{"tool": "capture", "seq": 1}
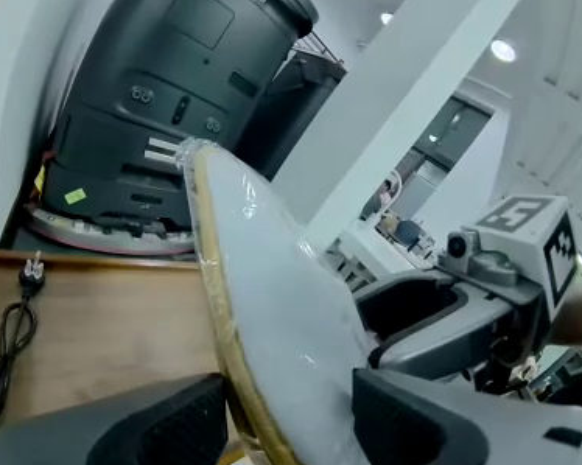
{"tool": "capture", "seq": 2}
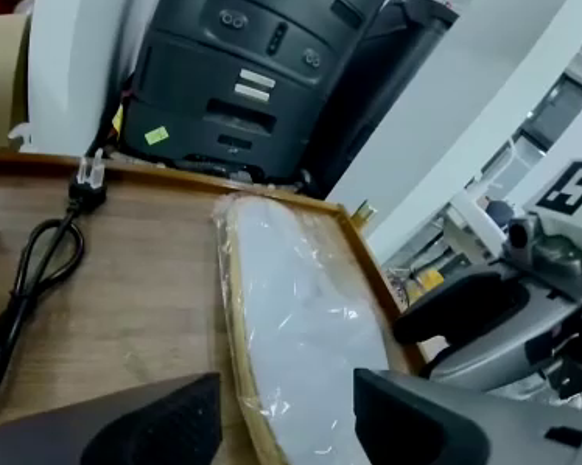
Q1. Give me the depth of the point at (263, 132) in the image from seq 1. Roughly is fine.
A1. 106 centimeters or so.

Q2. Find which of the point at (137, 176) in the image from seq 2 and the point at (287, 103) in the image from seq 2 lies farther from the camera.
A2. the point at (287, 103) in the image from seq 2

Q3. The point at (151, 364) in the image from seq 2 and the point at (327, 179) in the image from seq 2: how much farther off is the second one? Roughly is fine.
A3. 92 centimeters, approximately.

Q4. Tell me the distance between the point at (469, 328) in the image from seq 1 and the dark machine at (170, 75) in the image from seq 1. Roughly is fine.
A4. Just about 76 centimeters.

